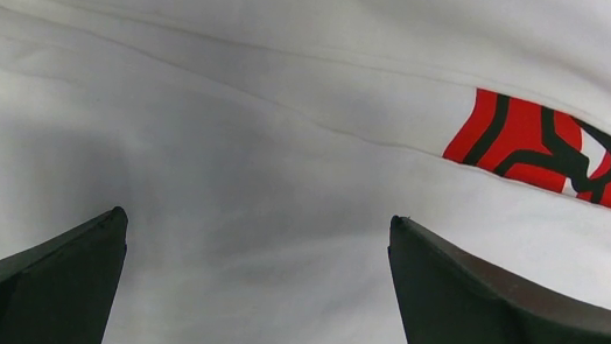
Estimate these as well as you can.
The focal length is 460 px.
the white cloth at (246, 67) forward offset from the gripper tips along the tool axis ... 4.2cm
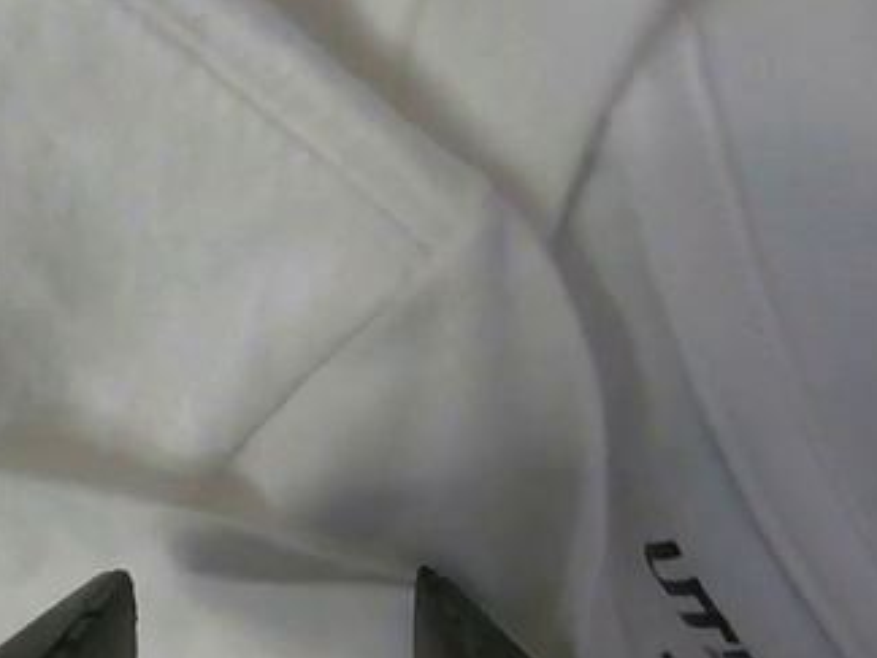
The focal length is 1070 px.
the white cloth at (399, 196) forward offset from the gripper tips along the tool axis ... 2.9cm
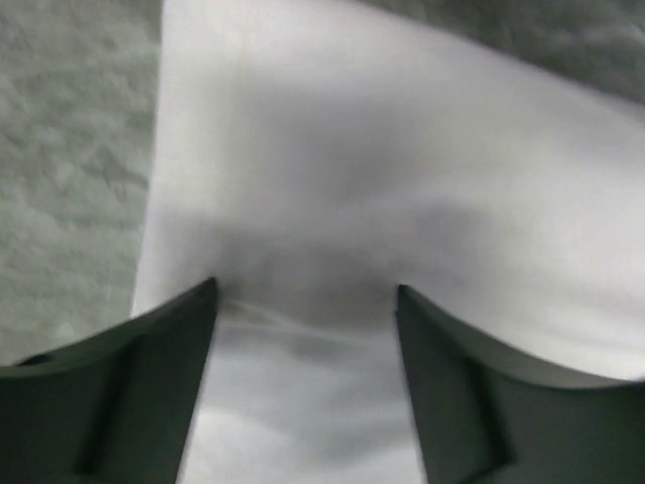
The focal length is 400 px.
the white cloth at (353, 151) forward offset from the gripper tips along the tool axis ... 3.5cm
